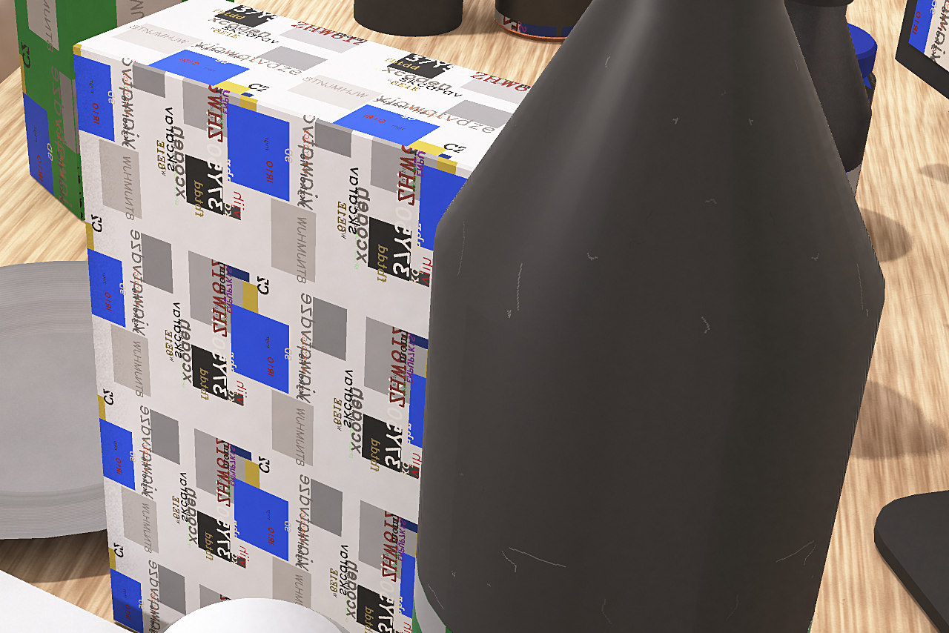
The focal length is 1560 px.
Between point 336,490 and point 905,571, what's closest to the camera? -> point 336,490
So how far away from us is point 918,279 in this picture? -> 80.2 centimeters
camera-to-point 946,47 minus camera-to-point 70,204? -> -13.4 centimeters
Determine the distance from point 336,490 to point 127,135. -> 11.8 centimeters
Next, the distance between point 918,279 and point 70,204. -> 43.8 centimeters
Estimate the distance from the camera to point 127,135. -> 44.0 centimeters
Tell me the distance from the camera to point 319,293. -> 42.6 centimeters
